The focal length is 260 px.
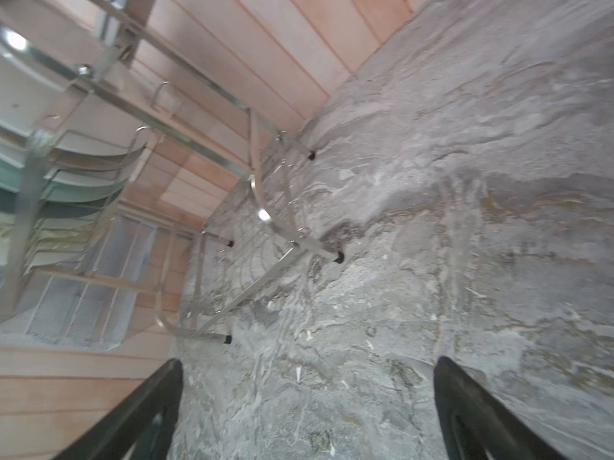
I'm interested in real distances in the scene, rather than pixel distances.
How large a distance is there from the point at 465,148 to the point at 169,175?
76.2 centimetres

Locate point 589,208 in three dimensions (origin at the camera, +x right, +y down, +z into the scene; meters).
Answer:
(0.222, -0.016, 0.202)

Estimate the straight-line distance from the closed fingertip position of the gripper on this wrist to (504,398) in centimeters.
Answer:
20.4

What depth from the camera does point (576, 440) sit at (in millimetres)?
173

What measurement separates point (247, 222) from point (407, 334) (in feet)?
1.533

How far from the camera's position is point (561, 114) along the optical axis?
0.770 ft

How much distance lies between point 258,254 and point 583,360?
1.572ft

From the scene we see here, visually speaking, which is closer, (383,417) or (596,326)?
(596,326)

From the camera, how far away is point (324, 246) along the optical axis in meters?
0.352

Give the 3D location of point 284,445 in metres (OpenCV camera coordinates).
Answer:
(-0.030, 0.268, 0.345)

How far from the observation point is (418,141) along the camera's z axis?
0.342 meters

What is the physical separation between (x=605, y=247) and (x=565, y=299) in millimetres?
45

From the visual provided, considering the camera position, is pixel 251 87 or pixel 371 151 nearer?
pixel 371 151

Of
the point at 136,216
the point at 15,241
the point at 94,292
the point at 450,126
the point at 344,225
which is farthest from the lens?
the point at 136,216

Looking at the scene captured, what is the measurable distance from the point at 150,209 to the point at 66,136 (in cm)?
74.4

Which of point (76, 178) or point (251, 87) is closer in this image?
point (76, 178)

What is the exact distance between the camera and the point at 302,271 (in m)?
0.431

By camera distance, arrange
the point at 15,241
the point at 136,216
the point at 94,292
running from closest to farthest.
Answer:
1. the point at 15,241
2. the point at 94,292
3. the point at 136,216

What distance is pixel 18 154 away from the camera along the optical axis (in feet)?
0.723

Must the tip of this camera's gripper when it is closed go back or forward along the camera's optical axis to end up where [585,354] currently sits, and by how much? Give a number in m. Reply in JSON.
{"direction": "forward", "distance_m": 0.086}

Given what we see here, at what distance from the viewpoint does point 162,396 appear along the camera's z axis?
8.1 cm

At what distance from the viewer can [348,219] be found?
1.282 feet

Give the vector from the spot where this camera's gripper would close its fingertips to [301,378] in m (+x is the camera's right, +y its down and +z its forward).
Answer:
(-0.006, 0.144, 0.264)

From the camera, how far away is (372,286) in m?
0.323

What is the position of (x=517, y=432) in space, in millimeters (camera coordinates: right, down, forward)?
(49, 44, 61)

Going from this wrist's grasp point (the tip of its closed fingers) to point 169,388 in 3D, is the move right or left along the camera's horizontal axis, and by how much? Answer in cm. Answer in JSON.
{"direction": "left", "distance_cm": 4.4}

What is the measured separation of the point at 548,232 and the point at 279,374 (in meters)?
0.364
